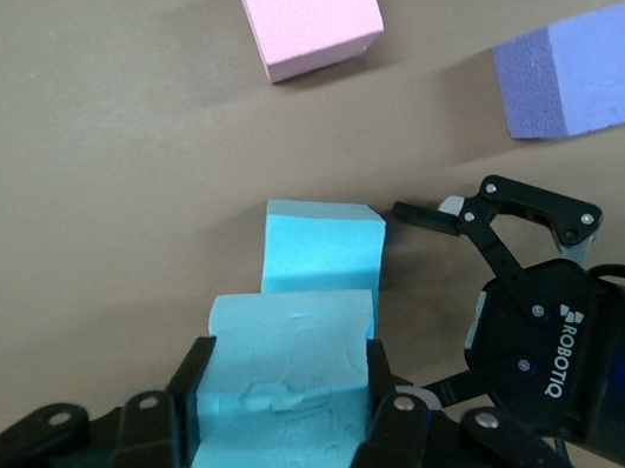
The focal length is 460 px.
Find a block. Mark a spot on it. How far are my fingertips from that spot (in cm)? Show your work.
Where the fingertips would meet: pixel (288, 363), depth ≈ 16.4 cm
Block: pixel (586, 73), depth ≈ 23.6 cm
Ahead = object depth - fingertip depth = 23.6 - 16.4 = 7.2 cm
Right of the fingertips ≈ 15.1 cm
Down from the fingertips ≈ -12.4 cm
Total distance = sqrt(ahead^2 + right^2 + down^2) = sqrt(7.2^2 + 15.1^2 + (-12.4)^2) = 20.8 cm
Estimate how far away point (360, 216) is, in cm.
24.3
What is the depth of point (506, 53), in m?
0.273
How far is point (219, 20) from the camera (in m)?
0.272
